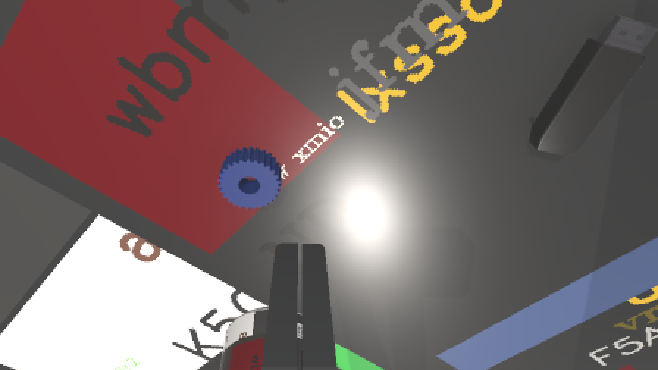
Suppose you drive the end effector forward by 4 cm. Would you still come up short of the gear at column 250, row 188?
yes
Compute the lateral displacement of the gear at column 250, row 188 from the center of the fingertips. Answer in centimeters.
left 2.0
